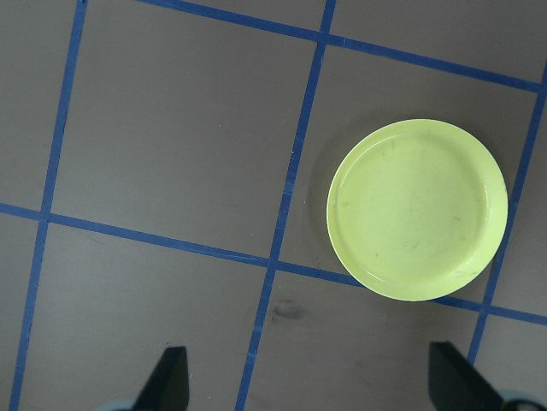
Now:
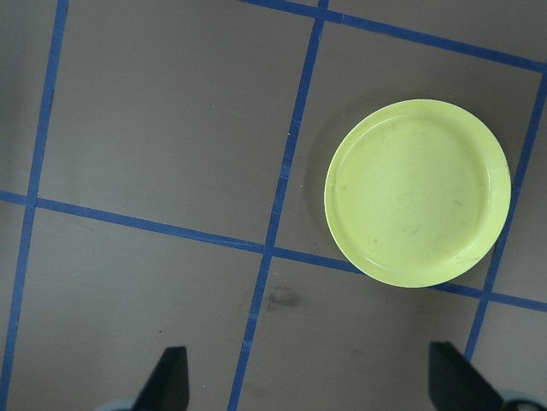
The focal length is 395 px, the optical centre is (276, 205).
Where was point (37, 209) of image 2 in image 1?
[50, 224]
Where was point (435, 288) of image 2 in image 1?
[435, 301]
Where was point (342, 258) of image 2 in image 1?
[344, 272]
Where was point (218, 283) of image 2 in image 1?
[223, 296]
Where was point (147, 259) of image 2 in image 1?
[155, 273]
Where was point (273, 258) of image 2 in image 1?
[276, 271]
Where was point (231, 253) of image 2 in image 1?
[236, 267]
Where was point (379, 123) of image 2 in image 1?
[379, 142]
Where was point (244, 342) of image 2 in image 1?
[249, 354]
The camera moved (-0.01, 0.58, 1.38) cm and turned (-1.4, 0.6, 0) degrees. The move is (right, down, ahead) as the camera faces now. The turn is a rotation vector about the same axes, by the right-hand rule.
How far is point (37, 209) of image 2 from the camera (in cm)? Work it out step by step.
Match in image 1: (50, 224)
Lens distortion: small
Without the rotation = (50, 224) rotated by (1.4, -0.6, 0) degrees = (45, 214)
Shift in x = 45 - 37 = 8 px, too small to triangulate
Depth by eye ~ 39.6 cm
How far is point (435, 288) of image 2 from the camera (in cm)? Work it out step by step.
Match in image 1: (435, 301)
Lens distortion: small
Without the rotation = (435, 301) rotated by (1.4, -0.6, 0) degrees = (429, 290)
Shift in x = 429 - 435 = -6 px, too small to triangulate
Depth by eye ~ 41.7 cm
